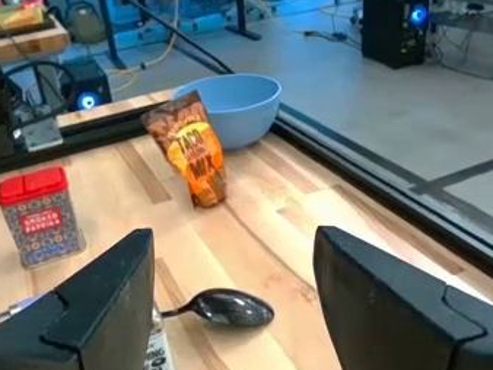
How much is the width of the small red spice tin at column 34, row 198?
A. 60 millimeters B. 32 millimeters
A
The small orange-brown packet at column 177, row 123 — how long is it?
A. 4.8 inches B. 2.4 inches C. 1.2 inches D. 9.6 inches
A
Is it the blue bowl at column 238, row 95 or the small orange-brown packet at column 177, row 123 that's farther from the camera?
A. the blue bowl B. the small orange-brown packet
A
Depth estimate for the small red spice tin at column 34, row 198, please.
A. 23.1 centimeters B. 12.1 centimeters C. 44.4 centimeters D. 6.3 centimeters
C
